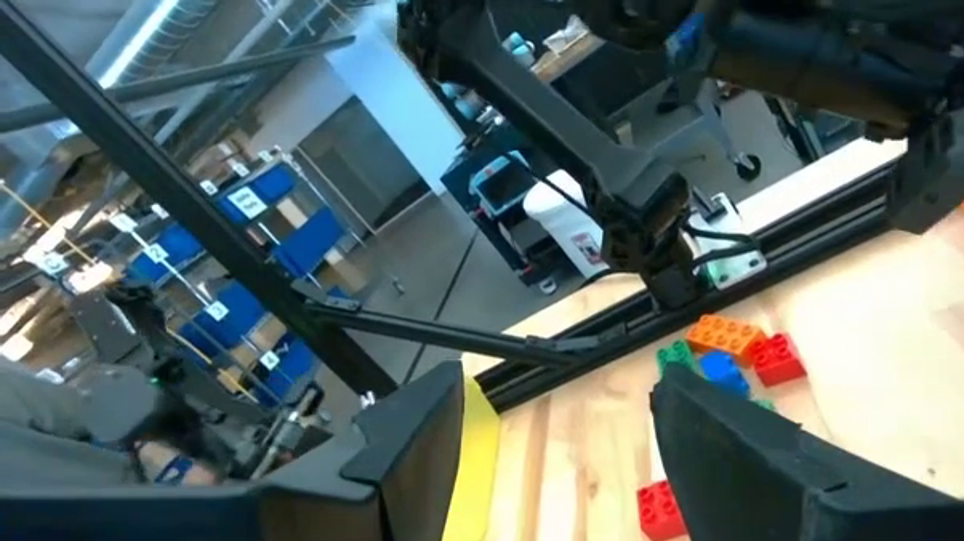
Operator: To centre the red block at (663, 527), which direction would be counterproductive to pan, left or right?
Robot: left
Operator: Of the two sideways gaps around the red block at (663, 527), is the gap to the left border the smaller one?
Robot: no
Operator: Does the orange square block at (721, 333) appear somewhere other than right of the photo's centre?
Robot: no
